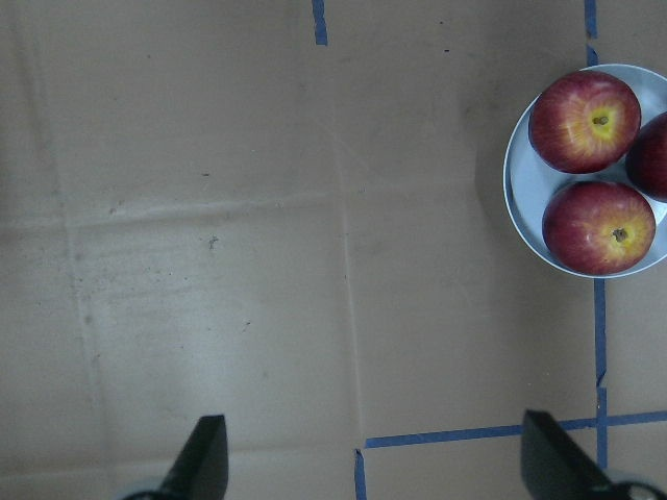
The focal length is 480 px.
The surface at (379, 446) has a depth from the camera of 46.5 cm.
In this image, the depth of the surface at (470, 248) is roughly 44.3 cm.
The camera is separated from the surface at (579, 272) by 40.0 cm.
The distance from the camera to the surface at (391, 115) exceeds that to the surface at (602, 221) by 5.6 cm.
